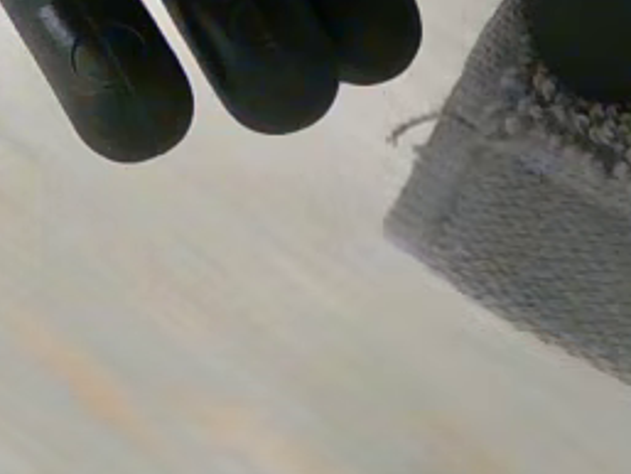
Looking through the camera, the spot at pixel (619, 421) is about 499 millimetres away.
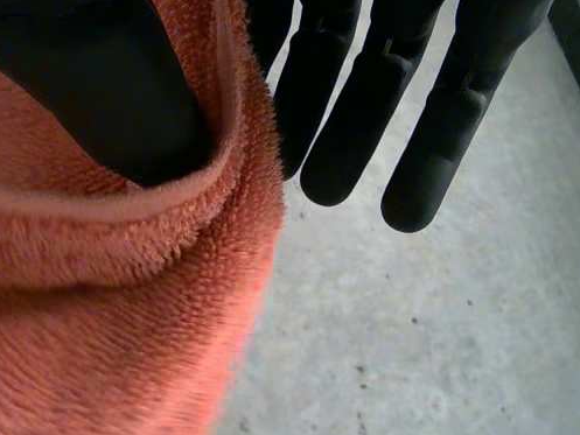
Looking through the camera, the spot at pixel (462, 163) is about 877 millimetres away.
